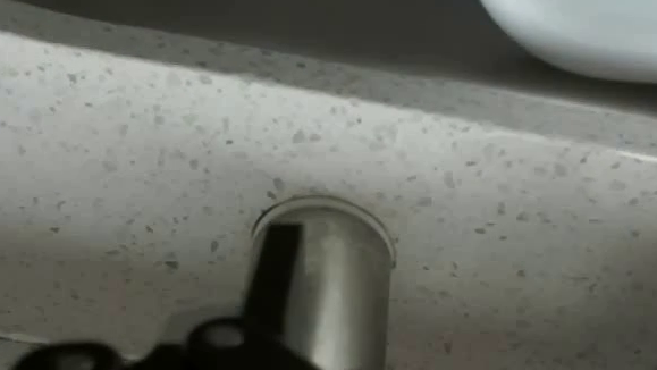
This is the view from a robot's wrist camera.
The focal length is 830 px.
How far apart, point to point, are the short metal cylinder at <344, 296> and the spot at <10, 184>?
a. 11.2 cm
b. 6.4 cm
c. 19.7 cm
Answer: a
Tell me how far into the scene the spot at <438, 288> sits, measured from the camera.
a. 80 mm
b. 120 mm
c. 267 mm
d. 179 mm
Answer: c
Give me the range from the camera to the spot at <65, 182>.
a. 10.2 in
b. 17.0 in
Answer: a
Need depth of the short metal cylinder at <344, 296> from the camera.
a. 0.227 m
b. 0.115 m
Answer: a
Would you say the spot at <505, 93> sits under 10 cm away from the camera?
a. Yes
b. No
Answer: b
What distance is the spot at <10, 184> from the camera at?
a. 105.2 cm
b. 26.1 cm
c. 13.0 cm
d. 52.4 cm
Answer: b
